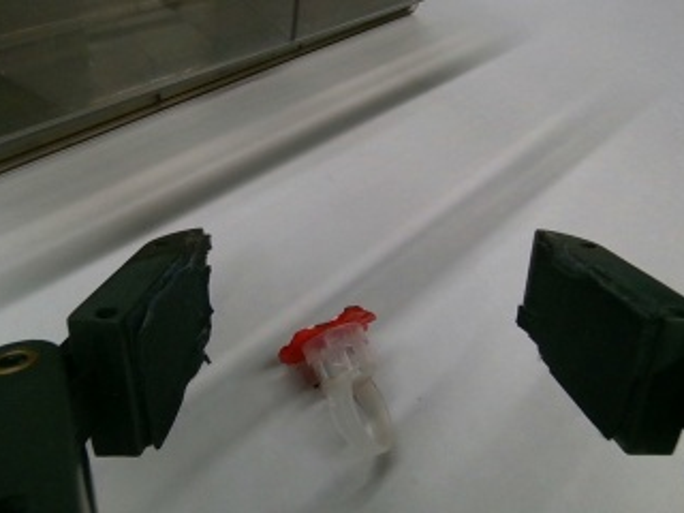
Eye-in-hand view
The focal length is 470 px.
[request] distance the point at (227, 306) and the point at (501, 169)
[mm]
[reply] Approx. 119 millimetres.
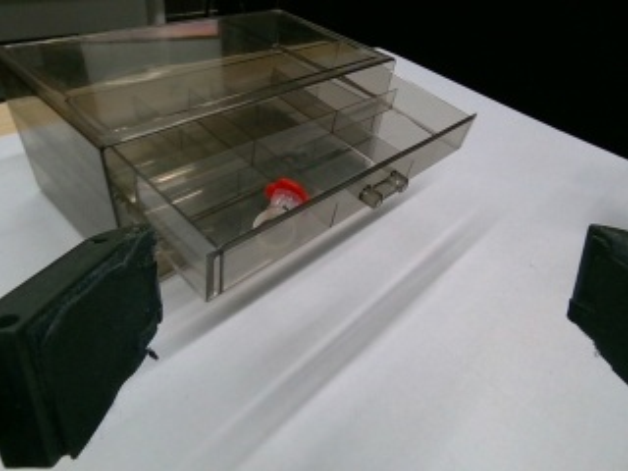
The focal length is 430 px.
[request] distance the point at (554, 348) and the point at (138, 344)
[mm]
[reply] Approx. 273 millimetres.
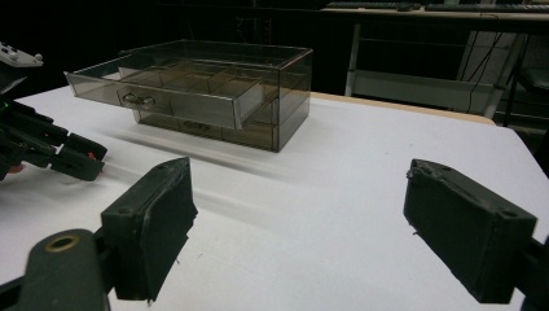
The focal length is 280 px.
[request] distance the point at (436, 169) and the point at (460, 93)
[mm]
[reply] Approx. 1741 millimetres.
